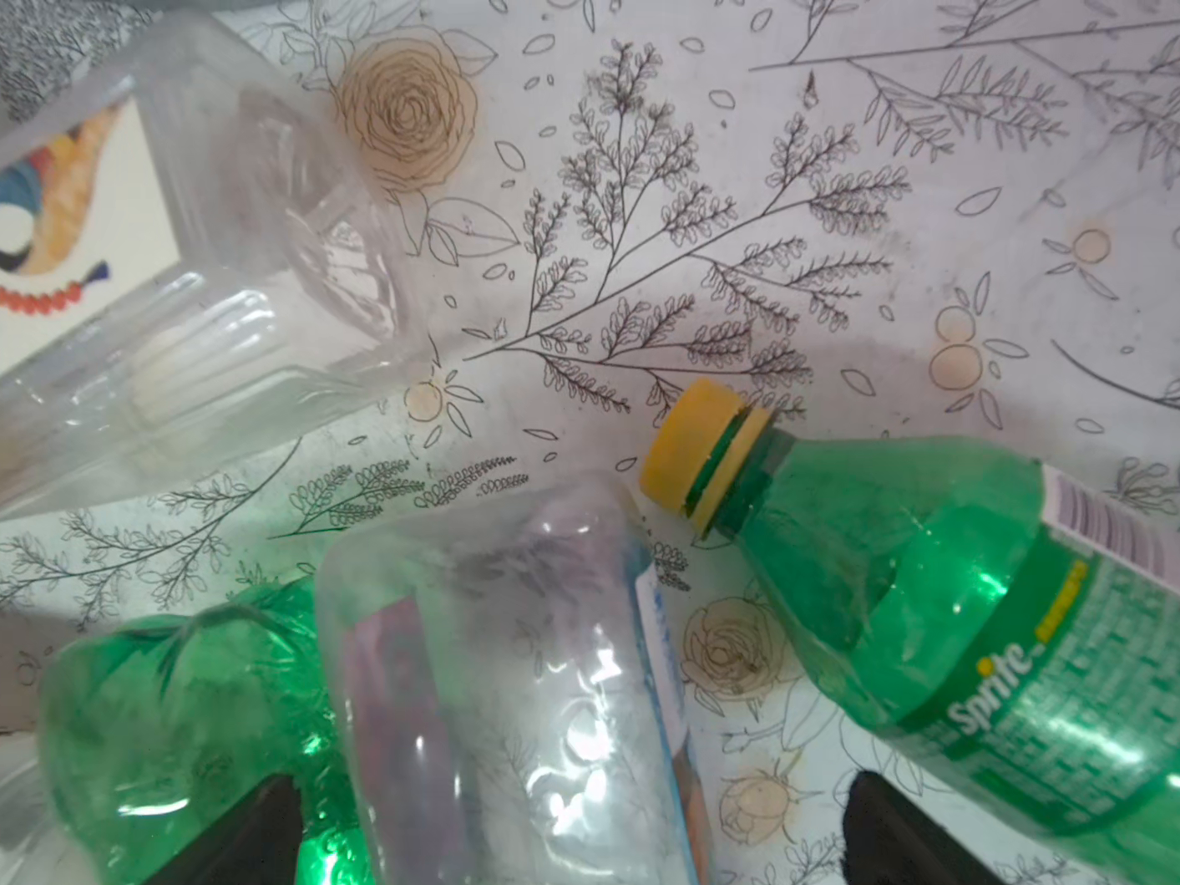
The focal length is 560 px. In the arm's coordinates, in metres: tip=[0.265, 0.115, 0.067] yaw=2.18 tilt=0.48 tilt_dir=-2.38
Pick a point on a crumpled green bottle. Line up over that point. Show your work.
Crumpled green bottle: pixel (171, 695)
Spot straight below the gripper: (583, 690)
Error right in the picture ≈ -0.074 m
Error up in the picture ≈ 0.014 m
Picture right, in the arm's axes = (cos(yaw), sin(yaw)) = (cos(2.18), sin(2.18)) = (-0.572, 0.820)
Picture up, in the arm's axes = (-sin(yaw), cos(yaw)) = (-0.820, -0.572)
Move = error right × picture right + error up × picture up = -0.074 × (-0.572, 0.820) + 0.014 × (-0.820, -0.572) = (0.031, -0.069) m
Goal = tip + move = (0.265, 0.115) + (0.031, -0.069) = (0.296, 0.046) m
Length of the move = √(0.031² + (-0.069)²) = 0.076 m
Lined up before moving (within 0.02 m)? 0.076 ≥ 0.02, so no
